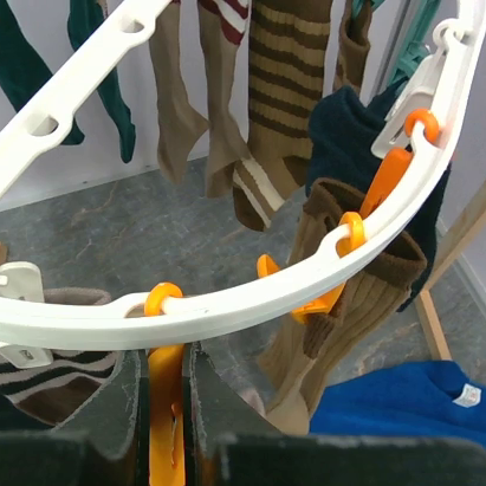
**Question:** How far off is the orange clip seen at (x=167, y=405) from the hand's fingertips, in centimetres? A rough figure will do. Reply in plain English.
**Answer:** Measured from the fingertips, the orange clip seen at (x=167, y=405) is 3 cm away.

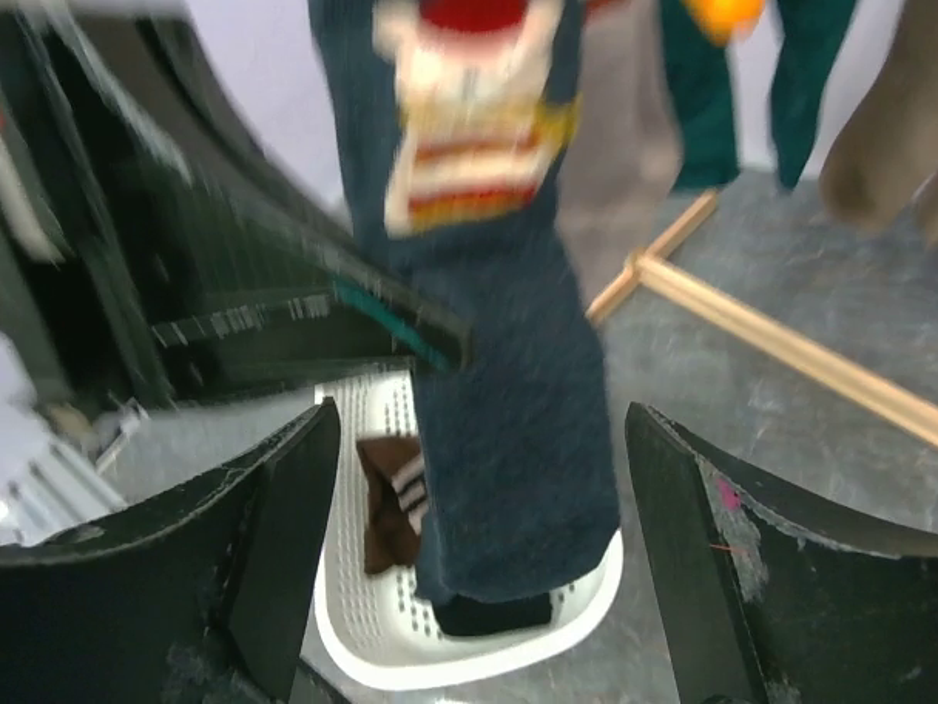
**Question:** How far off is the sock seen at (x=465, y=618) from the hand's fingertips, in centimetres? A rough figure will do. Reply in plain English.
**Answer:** Measured from the fingertips, the sock seen at (x=465, y=618) is 40 cm away.

